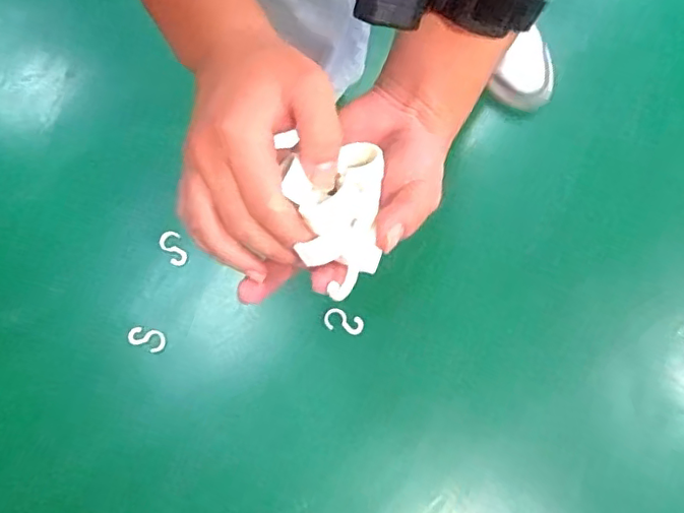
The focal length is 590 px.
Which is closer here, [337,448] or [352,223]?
[352,223]

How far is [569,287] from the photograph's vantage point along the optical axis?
3.173 feet

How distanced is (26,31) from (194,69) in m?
0.923

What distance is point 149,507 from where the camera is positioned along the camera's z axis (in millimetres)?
847

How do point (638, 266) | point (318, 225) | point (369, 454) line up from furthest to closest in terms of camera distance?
1. point (638, 266)
2. point (369, 454)
3. point (318, 225)

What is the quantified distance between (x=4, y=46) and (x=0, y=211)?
305 millimetres

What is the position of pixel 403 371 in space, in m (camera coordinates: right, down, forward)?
(0.090, 0.171, 0.917)

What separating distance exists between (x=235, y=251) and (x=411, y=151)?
119mm

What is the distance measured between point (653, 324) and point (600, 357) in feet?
0.304

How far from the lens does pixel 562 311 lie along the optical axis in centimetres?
96.4

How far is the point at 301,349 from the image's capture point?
3.019 feet

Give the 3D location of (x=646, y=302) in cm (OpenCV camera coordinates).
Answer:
(46.1, 6.7, 96.3)

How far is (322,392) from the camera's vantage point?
907 mm

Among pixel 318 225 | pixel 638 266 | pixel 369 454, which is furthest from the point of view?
pixel 638 266

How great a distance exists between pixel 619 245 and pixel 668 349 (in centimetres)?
16.7

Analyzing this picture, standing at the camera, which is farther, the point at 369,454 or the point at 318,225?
the point at 369,454

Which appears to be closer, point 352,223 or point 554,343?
point 352,223

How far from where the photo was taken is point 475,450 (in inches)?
35.67

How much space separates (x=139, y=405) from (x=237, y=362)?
162 millimetres

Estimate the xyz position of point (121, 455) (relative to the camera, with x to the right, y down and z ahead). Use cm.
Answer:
(-32.8, 29.6, 87.5)

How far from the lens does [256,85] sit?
0.978 ft

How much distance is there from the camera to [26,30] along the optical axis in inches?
40.88

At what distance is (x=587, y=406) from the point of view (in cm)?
94.5
